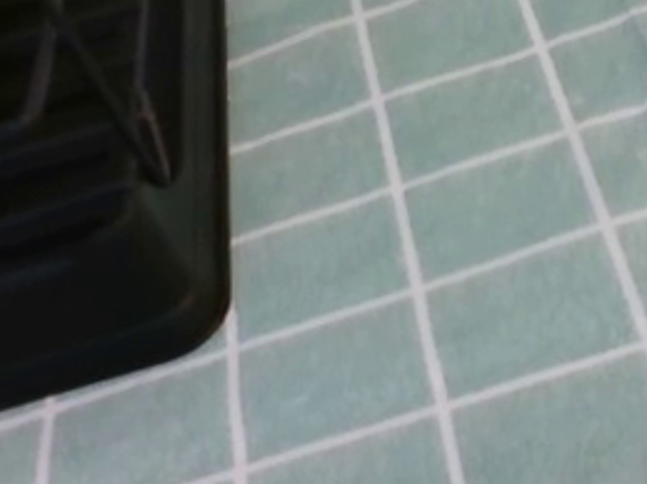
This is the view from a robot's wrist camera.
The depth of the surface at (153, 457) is 0.367 meters.
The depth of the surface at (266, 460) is 0.356 meters.
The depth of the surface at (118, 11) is 0.453 meters.
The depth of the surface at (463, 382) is 0.354 meters.
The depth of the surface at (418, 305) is 0.375 meters.
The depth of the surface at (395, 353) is 0.367 meters.
